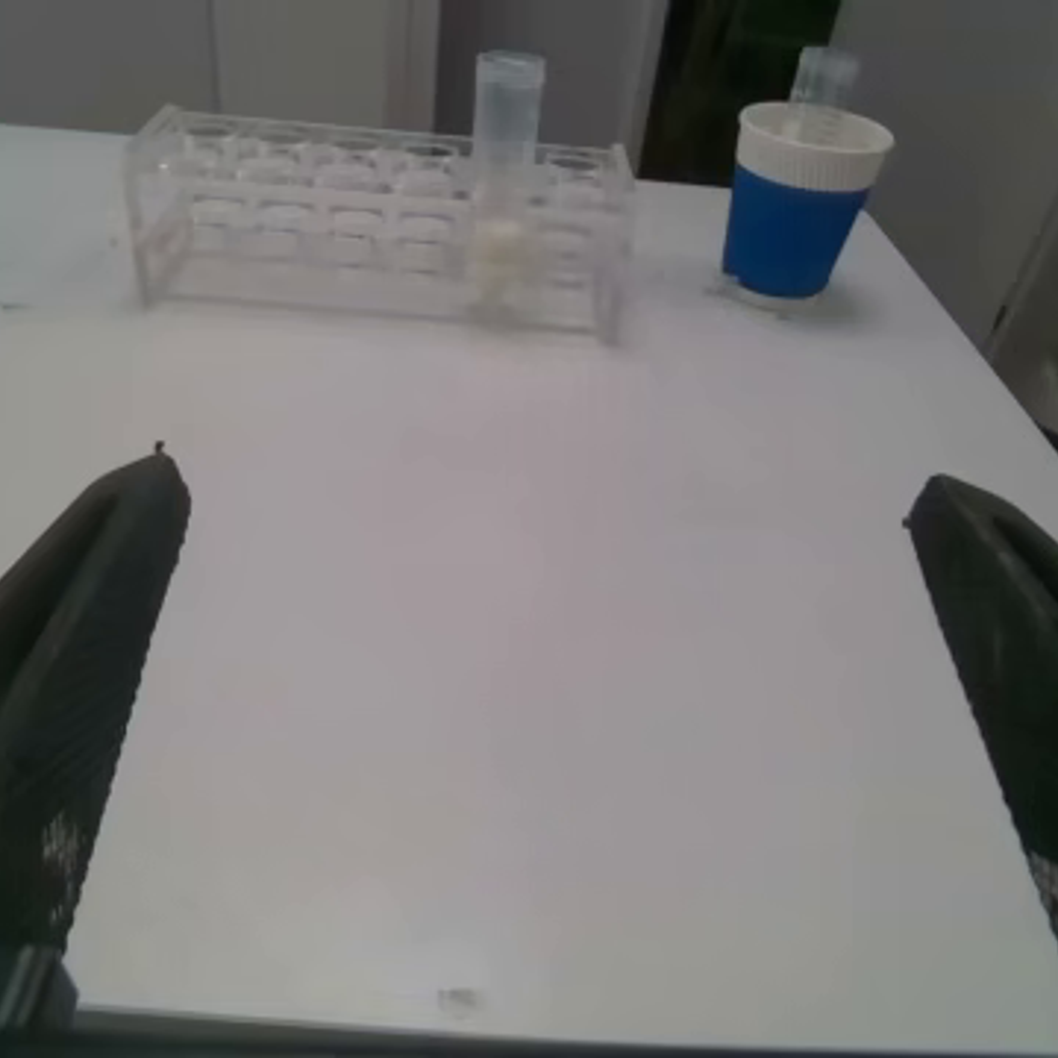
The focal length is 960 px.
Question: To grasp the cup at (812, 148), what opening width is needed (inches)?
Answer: 2.4

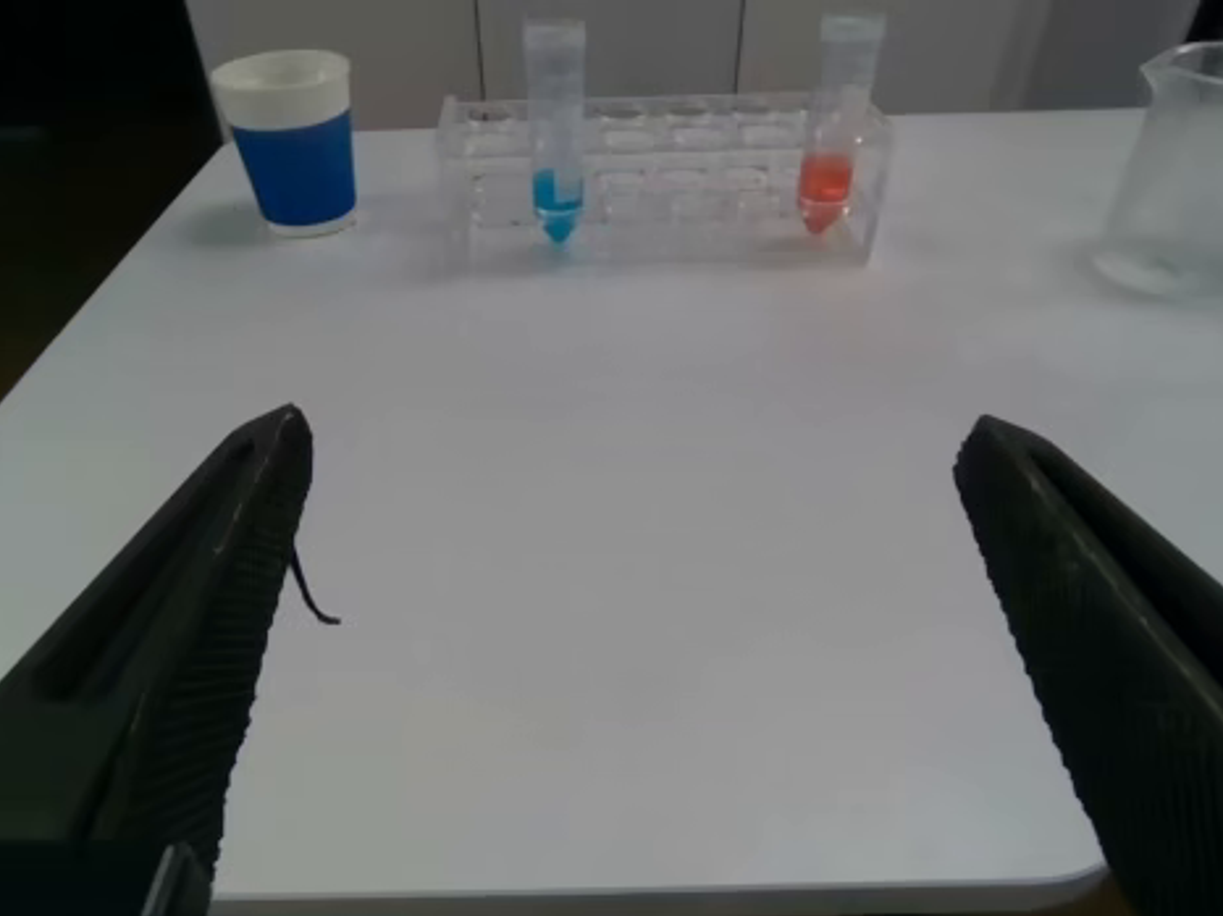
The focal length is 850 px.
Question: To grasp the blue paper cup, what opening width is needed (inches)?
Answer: 2.5

